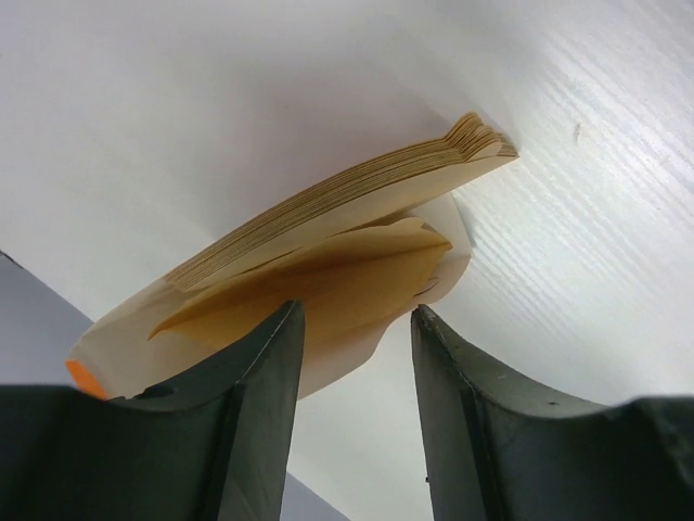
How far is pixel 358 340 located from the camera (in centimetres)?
17.9

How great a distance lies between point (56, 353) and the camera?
1.347 feet

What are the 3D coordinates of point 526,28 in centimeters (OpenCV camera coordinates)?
(7.2, -9.6, 17.4)

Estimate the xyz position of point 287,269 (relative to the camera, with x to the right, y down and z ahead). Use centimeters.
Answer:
(-2.6, 0.3, 17.4)

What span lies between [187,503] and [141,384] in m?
0.111

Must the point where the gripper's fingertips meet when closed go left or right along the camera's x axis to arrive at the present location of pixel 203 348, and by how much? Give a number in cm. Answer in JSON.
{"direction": "left", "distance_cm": 5.9}

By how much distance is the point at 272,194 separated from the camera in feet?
0.828

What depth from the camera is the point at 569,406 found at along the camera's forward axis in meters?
0.067

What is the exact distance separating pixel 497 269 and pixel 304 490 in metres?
0.313

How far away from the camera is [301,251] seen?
0.171 m

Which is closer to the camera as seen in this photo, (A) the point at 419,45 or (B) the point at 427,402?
(B) the point at 427,402

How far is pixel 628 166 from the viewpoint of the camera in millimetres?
187

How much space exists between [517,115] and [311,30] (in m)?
0.104

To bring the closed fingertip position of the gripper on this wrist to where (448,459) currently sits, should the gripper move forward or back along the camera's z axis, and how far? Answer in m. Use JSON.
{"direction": "back", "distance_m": 0.059}

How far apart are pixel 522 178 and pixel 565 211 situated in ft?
0.088

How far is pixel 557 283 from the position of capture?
225mm

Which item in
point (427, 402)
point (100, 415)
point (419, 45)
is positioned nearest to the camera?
point (100, 415)

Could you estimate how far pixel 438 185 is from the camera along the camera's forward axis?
0.595 ft

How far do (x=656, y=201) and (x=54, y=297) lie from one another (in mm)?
516

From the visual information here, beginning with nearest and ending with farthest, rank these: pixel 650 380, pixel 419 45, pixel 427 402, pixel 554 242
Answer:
pixel 427 402 → pixel 419 45 → pixel 554 242 → pixel 650 380

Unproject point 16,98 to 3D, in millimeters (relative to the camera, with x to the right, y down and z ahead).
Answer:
(-221, -107, 276)

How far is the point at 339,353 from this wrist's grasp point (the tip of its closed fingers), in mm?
34

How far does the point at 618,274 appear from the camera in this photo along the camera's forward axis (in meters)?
0.212

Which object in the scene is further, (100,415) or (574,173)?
(574,173)

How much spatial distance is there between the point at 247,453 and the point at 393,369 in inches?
8.69

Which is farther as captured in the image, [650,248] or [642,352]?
[642,352]

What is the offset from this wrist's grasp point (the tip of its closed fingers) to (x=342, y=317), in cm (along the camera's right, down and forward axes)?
(-0.5, 0.4, 2.8)
